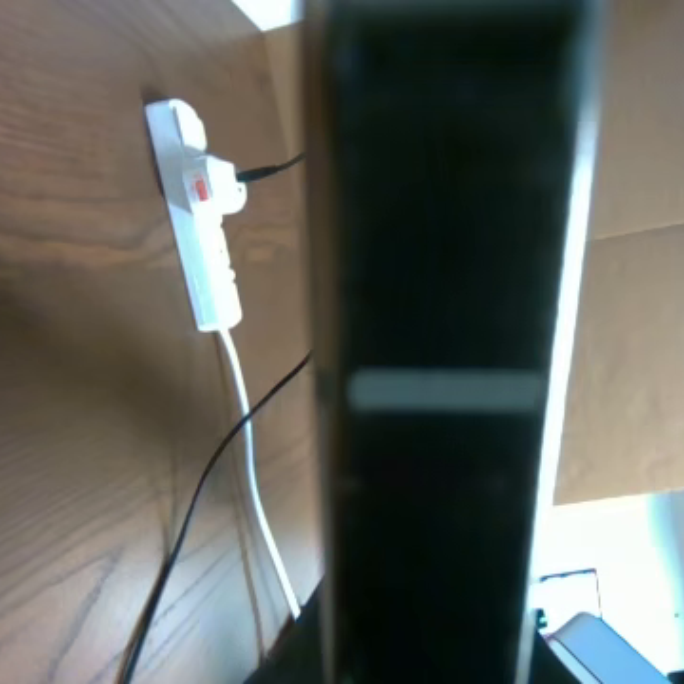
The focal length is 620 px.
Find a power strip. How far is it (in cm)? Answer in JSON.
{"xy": [204, 190], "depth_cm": 52.6}
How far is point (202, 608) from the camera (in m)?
0.482
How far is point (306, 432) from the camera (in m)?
0.819
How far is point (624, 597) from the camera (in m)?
3.009
